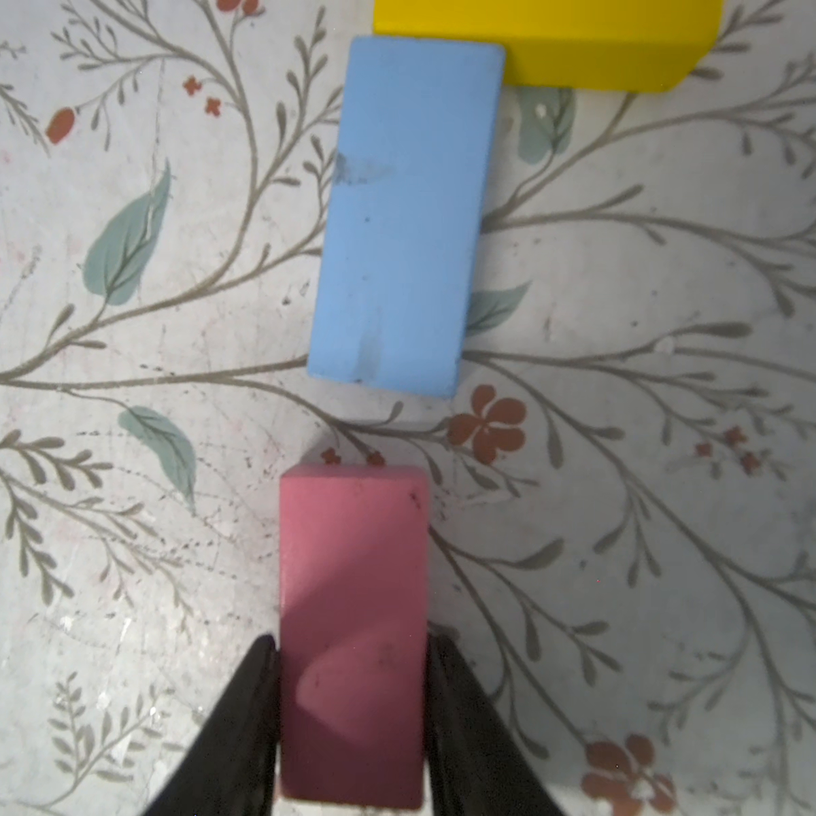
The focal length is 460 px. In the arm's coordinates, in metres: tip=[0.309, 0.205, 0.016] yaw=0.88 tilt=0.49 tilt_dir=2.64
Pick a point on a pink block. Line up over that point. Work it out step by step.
Pink block: at (354, 635)
Where the gripper would land: (360, 661)
Gap right in the image ≈ -0.001 m
Gap up in the image ≈ 0.009 m
Image right, in the arm's axes = (cos(yaw), sin(yaw)) = (cos(0.88), sin(0.88)) = (0.637, 0.771)
Image up, in the arm's axes = (-sin(yaw), cos(yaw)) = (-0.771, 0.637)
Move = gap right * image right + gap up * image up = -0.001 * (0.637, 0.771) + 0.009 * (-0.771, 0.637) = (-0.008, 0.005) m
Goal = tip + move = (0.309, 0.205) + (-0.008, 0.005) = (0.301, 0.210) m
Length of the move = sqrt((-0.008)^2 + 0.005^2) = 0.009 m
Lined up to begin with (within 0.02 m)? 0.009 < 0.02, so yes
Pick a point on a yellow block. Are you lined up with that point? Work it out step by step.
Yellow block: at (545, 43)
Where the gripper would land: (360, 661)
Gap right in the image ≈ 0.034 m
Gap up in the image ≈ 0.111 m
Image right, in the arm's axes = (cos(yaw), sin(yaw)) = (cos(0.88), sin(0.88)) = (0.637, 0.771)
Image up, in the arm's axes = (-sin(yaw), cos(yaw)) = (-0.771, 0.637)
Move = gap right * image right + gap up * image up = 0.034 * (0.637, 0.771) + 0.111 * (-0.771, 0.637) = (-0.064, 0.097) m
Goal = tip + move = (0.309, 0.205) + (-0.064, 0.097) = (0.245, 0.302) m
Length of the move = sqrt((-0.064)^2 + 0.097^2) = 0.116 m
Lined up (within 0.02 m)? 0.116 >= 0.02, so no
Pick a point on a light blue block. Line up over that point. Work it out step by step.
Light blue block: at (407, 212)
Where the gripper would land: (360, 661)
Gap right in the image ≈ 0.009 m
Gap up in the image ≈ 0.083 m
Image right, in the arm's axes = (cos(yaw), sin(yaw)) = (cos(0.88), sin(0.88)) = (0.637, 0.771)
Image up, in the arm's axes = (-sin(yaw), cos(yaw)) = (-0.771, 0.637)
Move = gap right * image right + gap up * image up = 0.009 * (0.637, 0.771) + 0.083 * (-0.771, 0.637) = (-0.058, 0.060) m
Goal = tip + move = (0.309, 0.205) + (-0.058, 0.060) = (0.251, 0.265) m
Length of the move = sqrt((-0.058)^2 + 0.060^2) = 0.083 m
Lined up to begin with (within 0.02 m)? 0.083 >= 0.02, so no
